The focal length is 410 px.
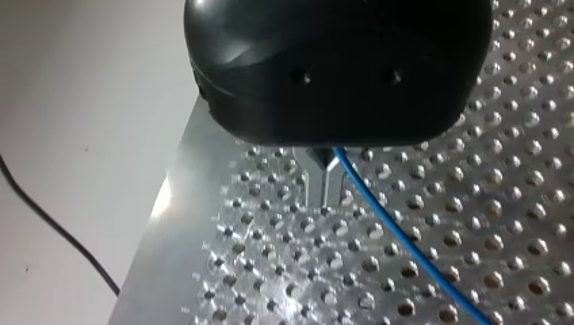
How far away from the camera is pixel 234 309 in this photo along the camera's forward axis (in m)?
0.235

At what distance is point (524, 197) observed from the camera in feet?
0.727

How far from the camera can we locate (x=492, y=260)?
21.1 cm

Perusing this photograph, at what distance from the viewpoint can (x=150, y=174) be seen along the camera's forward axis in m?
0.909

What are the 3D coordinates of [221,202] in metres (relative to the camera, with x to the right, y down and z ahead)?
(-0.046, 0.020, 0.273)

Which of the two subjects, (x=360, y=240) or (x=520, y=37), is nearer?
(x=360, y=240)

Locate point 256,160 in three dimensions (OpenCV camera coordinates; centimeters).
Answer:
(-2.3, -0.8, 28.3)

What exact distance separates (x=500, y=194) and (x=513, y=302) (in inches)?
2.26

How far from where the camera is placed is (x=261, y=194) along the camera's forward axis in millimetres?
268

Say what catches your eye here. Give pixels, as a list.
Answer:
- blue cable (398, 237)

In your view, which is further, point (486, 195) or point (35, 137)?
point (35, 137)

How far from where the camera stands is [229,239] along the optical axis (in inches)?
10.14

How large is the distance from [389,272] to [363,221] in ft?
0.108

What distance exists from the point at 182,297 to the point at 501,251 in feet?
0.591

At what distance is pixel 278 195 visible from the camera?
266 millimetres

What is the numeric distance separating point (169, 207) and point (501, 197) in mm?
206

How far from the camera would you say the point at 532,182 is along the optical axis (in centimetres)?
22.7

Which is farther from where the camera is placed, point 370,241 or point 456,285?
point 370,241
